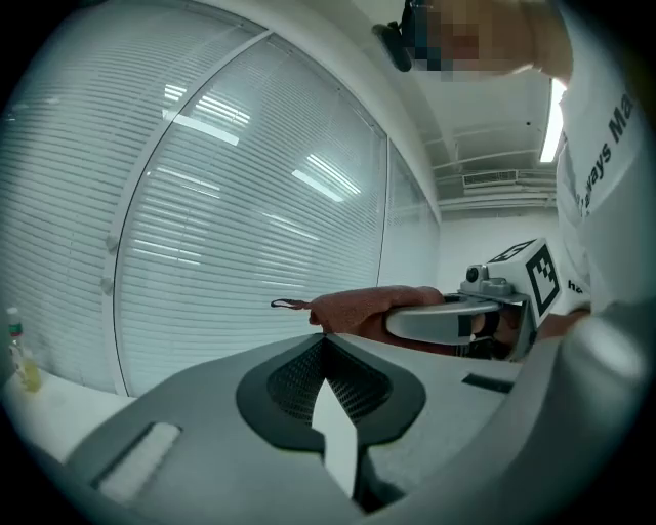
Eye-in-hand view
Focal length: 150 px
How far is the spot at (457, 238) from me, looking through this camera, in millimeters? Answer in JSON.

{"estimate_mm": 2404}

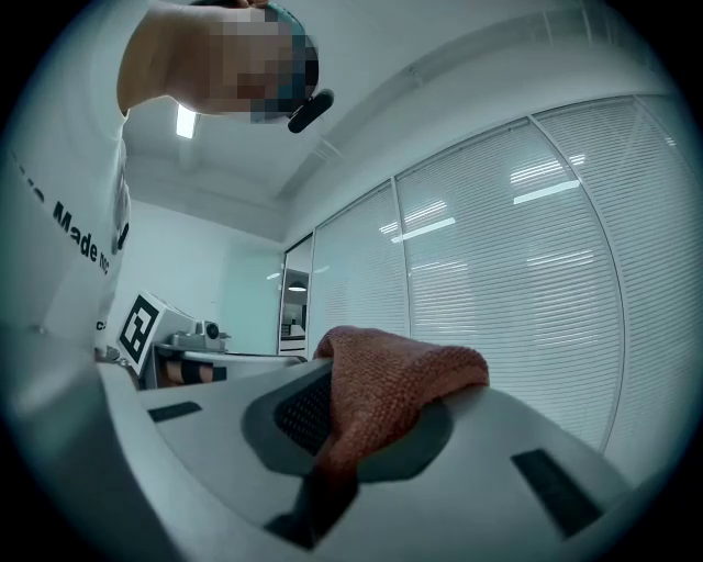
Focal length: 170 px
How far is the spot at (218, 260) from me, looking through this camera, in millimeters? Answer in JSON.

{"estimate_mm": 1764}

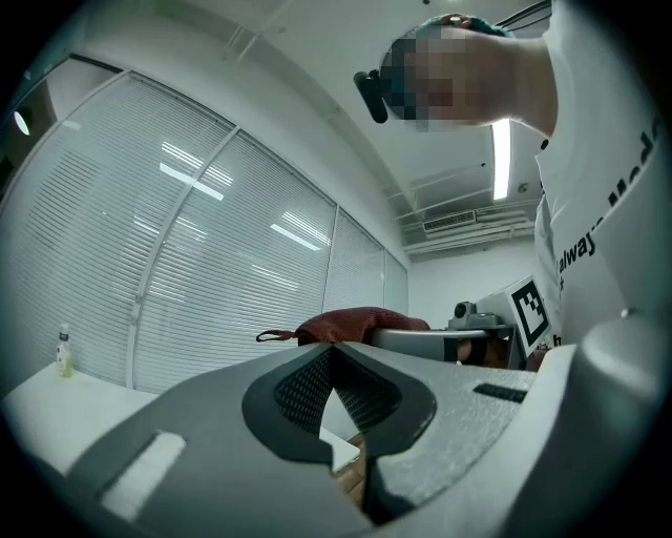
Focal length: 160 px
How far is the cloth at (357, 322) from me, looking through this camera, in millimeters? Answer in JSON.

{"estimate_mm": 138}

